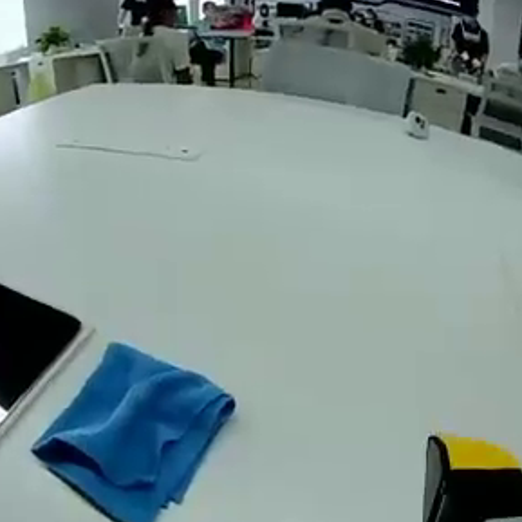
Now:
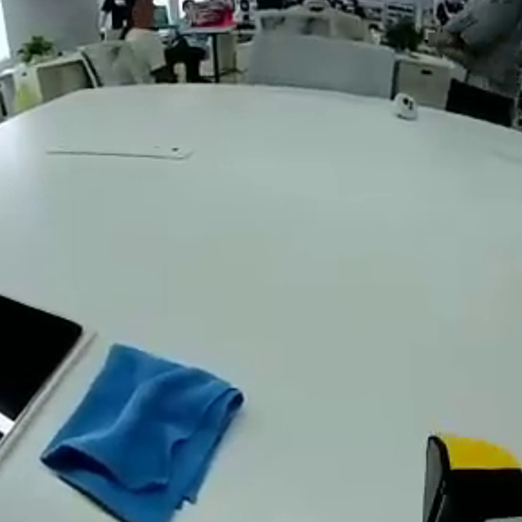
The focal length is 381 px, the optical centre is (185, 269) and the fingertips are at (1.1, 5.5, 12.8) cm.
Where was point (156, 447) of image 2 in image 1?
[147, 445]
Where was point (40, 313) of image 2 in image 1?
[40, 305]
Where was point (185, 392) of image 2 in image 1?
[178, 394]
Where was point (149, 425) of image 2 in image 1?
[141, 423]
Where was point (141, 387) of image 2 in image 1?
[135, 387]
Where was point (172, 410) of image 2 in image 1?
[165, 411]
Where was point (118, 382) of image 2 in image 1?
[113, 379]
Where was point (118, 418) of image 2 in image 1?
[112, 414]
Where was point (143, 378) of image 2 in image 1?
[138, 378]
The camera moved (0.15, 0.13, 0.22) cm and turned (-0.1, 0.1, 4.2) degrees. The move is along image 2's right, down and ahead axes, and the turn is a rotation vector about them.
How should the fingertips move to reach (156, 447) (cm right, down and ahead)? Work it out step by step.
Match in image 1: (147, 445)
Lens distortion: too large to triangulate
Depth ~ 19.9 cm
Right of the camera ~ -1.7 cm
Down from the camera ~ 10.1 cm
From the fingertips = (right, down, depth) - fingertips = (-1.7, 10.1, 19.9) - (1.1, 5.5, 12.8) = (-2.8, 4.6, 7.1) cm
If I closed now, would that point be between the fingertips? no
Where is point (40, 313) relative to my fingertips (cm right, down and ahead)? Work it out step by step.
Match in image 1: (40, 305)
Lens distortion: small
With the camera's turn undone = (40, 305) rotated by (0.1, -0.1, -4.2) degrees = (42, 315)
Shift in x = 42 - 40 = 2 px, too small to triangulate
Depth ~ 29.5 cm
Right of the camera ~ -11.9 cm
Down from the camera ~ 3.6 cm
From the fingertips = (right, down, depth) - fingertips = (-11.9, 3.6, 29.5) - (1.1, 5.5, 12.8) = (-13.0, -1.9, 16.7) cm
If I closed now, would that point be between the fingertips? no
